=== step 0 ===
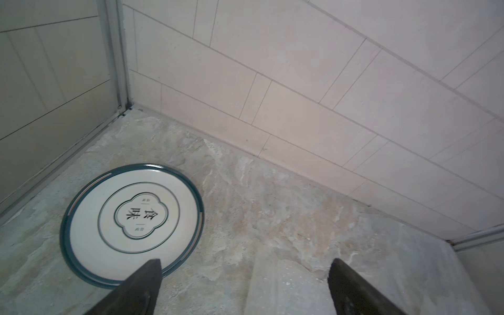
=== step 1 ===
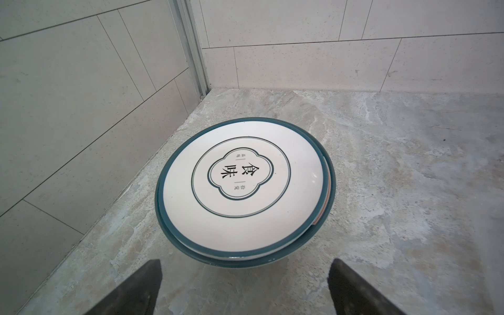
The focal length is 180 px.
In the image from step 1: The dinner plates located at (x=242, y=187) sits 91 mm from the gripper's fingertips.
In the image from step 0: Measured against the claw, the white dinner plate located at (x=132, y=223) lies left.
